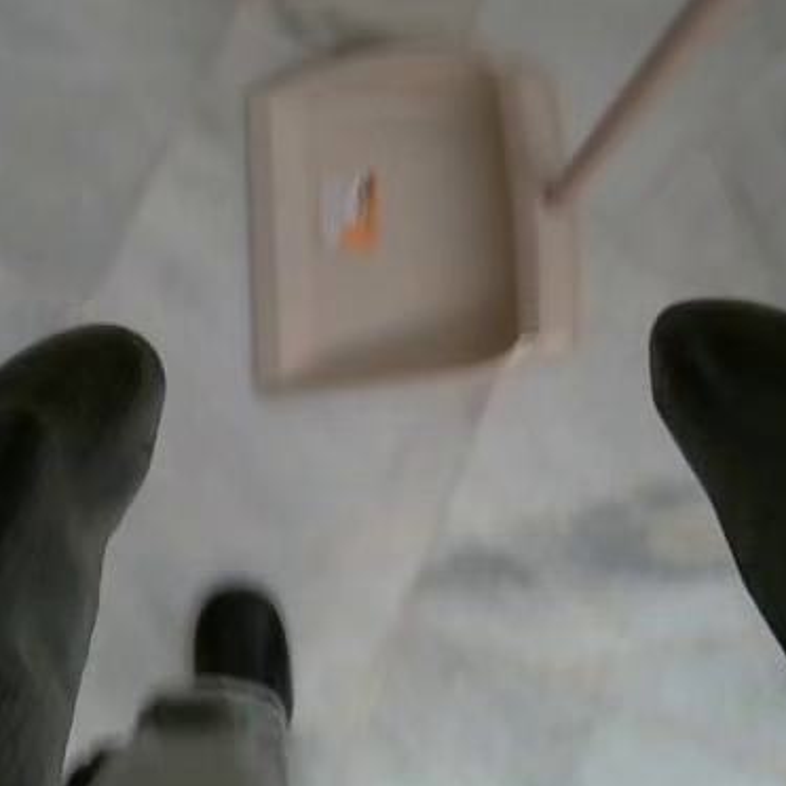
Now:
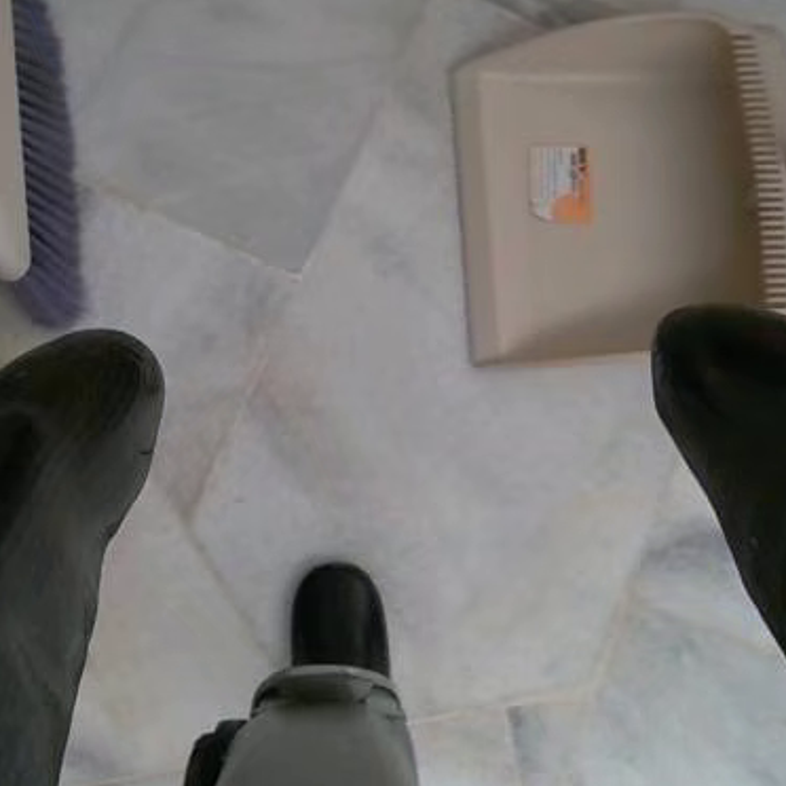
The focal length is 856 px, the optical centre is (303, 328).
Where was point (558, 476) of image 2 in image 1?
[339, 499]
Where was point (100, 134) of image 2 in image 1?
out of view
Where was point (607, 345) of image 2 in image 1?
[389, 369]
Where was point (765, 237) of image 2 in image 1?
[522, 265]
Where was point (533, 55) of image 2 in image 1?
[321, 85]
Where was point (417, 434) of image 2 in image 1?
[201, 458]
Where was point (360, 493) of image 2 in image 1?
[143, 518]
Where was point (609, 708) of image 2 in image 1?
[383, 728]
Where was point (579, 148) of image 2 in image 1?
[367, 175]
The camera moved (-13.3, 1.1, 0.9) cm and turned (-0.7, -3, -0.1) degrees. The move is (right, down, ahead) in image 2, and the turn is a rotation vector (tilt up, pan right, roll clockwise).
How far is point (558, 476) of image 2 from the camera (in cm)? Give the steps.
Same point in image 1: (339, 499)
Lens distortion: small
Corrected for the turn = (339, 499) rotated by (0.7, 3, 0.1) degrees = (384, 489)
Shift in x = 384 - 558 = -174 px
Pixels from centre = 384 - 303 = 81 px
Depth = (focal length * move right - pixels from centre * move ahead) / shift = (856 * (-13.3) - 81 * 0.9) / (-174) = (-11384.8 - 72.9) / (-174) = -11457.7 / (-174) = 65.8 cm
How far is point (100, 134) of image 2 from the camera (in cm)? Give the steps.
Same point in image 1: out of view, so can't triangulate
Estimated depth: about 71.8 cm
